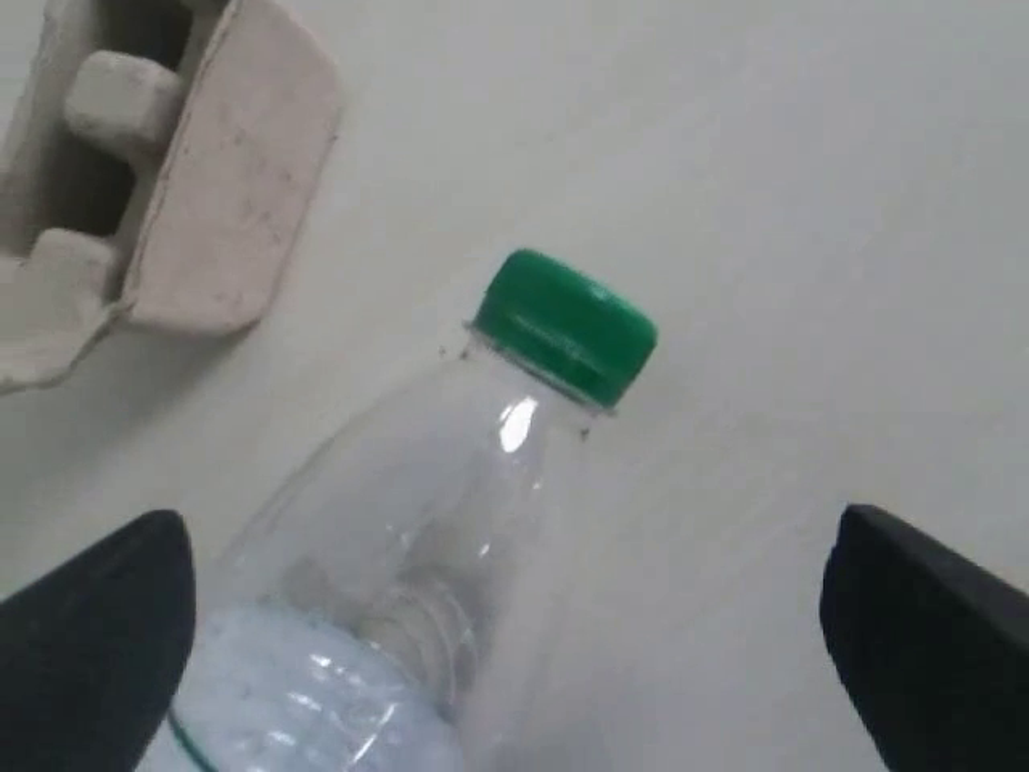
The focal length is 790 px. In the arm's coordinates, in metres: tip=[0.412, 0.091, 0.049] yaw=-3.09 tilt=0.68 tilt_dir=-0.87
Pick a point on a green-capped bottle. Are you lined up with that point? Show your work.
Green-capped bottle: pixel (483, 468)
Spot straight below the gripper: (608, 544)
Gap right in the picture ≈ -0.029 m
Gap up in the picture ≈ 0.015 m
Picture right, in the arm's axes = (cos(yaw), sin(yaw)) = (cos(-3.09), sin(-3.09)) = (-0.999, -0.052)
Picture up, in the arm's axes = (-sin(yaw), cos(yaw)) = (0.052, -0.999)
Move = gap right × picture right + gap up × picture up = -0.029 × (-0.999, -0.052) + 0.015 × (0.052, -0.999) = (0.030, -0.013) m
Goal = tip + move = (0.412, 0.091) + (0.030, -0.013) = (0.442, 0.078) m
Length of the move = √(0.030² + (-0.013)²) = 0.033 m
Lined up (within 0.02 m)? 0.033 ≥ 0.02, so no
